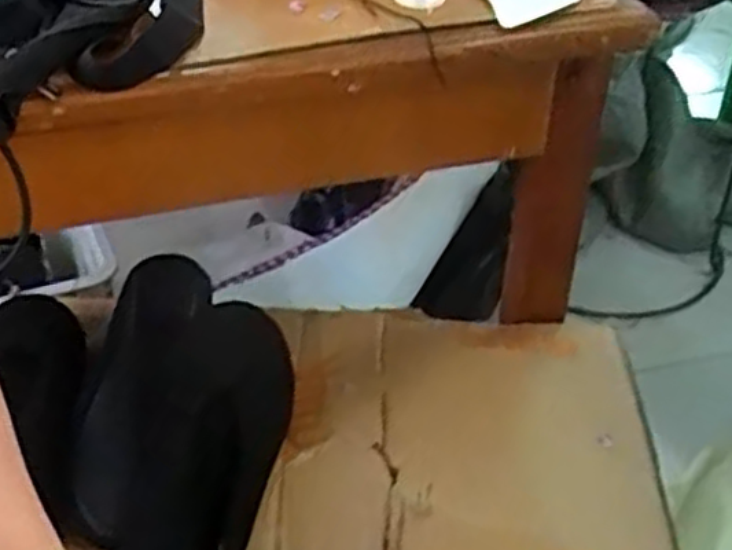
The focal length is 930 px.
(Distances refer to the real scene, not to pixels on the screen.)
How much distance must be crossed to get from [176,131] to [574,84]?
0.290m

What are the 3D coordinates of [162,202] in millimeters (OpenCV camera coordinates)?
(-139, -49, 622)

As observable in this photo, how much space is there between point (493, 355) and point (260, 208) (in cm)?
57.1

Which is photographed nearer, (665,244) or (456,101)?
(456,101)

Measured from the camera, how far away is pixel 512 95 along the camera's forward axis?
0.628m

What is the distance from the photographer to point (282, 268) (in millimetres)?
1131

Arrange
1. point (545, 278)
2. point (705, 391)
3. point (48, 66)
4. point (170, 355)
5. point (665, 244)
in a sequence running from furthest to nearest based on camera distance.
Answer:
point (665, 244) → point (705, 391) → point (545, 278) → point (170, 355) → point (48, 66)

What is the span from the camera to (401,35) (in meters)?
0.595

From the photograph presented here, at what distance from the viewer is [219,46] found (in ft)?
2.005

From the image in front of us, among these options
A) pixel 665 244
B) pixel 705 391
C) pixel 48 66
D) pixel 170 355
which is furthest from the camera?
pixel 665 244

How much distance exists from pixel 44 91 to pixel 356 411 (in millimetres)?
324

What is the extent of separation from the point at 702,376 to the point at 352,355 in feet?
2.012

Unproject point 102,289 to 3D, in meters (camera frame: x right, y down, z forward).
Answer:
(-0.250, 0.014, 0.863)

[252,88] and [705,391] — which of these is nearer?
[252,88]

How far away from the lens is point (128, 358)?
68.5 cm

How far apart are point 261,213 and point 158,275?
54.6cm

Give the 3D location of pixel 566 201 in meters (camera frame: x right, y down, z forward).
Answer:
(0.164, -0.061, 0.780)

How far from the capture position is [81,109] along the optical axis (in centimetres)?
55.1

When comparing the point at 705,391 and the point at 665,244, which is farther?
the point at 665,244

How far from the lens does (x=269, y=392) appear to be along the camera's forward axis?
0.682 m

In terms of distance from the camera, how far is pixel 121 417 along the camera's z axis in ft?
2.197

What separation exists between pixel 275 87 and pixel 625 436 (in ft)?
1.218

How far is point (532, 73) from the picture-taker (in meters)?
0.624
